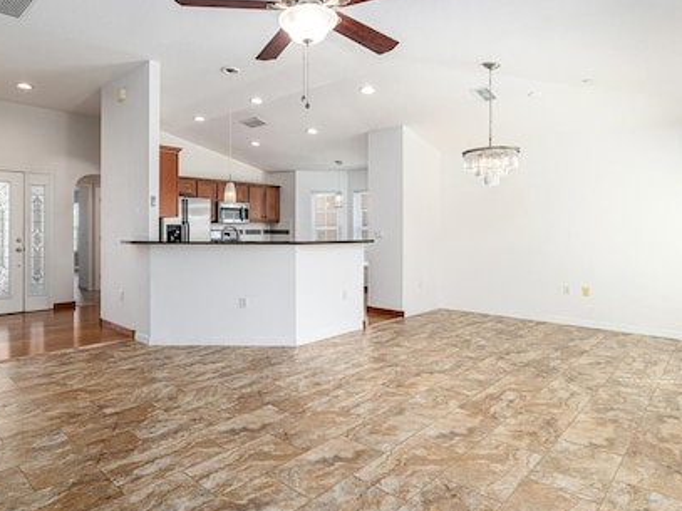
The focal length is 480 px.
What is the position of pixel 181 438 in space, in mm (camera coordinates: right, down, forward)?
(-943, 1063, 2760)

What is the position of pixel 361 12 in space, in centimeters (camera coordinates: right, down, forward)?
(14, -187, 360)

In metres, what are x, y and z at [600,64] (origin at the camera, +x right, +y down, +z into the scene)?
(2.26, -1.71, 4.51)

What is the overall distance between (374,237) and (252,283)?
2.60 metres

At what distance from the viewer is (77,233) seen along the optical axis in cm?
896

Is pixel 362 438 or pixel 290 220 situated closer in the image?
pixel 362 438

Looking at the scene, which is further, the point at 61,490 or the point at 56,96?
the point at 56,96

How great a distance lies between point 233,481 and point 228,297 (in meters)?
2.77

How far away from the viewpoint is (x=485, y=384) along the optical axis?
13.5 feet

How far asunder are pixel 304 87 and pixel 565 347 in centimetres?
411

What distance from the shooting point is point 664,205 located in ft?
20.3

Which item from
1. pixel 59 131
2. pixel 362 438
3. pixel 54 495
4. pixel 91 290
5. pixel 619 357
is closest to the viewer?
pixel 54 495

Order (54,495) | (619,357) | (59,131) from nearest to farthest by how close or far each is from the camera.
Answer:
(54,495) < (619,357) < (59,131)

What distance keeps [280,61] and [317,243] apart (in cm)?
197

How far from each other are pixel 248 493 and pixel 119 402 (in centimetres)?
146

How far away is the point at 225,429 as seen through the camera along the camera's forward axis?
2.92 metres

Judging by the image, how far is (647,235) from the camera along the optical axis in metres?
6.32

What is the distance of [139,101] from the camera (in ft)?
15.7

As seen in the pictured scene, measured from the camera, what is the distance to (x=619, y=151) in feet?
21.0

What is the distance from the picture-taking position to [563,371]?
4.65m

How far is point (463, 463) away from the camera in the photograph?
2739mm

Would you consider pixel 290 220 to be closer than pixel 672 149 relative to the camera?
No

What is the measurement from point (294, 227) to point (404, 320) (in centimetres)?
405
